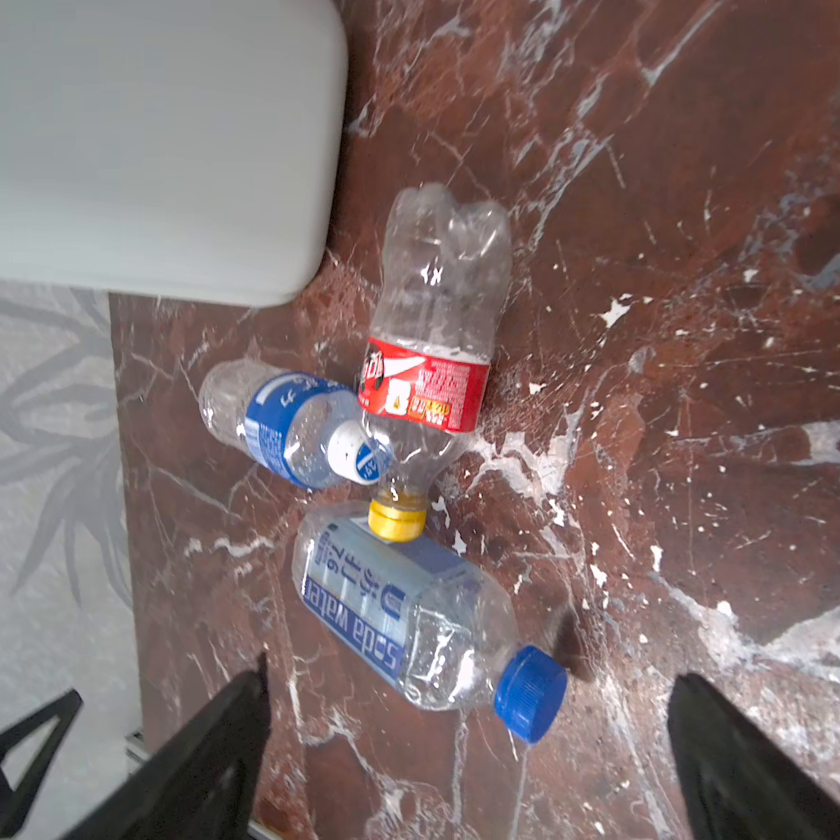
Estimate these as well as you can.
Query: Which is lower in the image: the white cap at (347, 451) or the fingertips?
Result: the fingertips
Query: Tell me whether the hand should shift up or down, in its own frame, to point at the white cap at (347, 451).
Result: down
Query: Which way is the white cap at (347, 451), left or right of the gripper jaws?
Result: left
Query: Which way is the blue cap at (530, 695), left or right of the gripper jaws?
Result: right
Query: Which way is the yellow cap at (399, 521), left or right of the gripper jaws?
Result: left
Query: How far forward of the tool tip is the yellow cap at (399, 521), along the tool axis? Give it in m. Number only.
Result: 0.132
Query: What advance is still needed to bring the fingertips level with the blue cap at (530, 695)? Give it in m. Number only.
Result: 0.063
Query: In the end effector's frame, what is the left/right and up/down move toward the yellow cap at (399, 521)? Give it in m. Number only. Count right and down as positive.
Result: -0.029, 0.061
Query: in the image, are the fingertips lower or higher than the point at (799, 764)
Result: higher
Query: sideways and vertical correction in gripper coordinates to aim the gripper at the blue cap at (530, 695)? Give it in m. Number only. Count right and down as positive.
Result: 0.029, 0.091
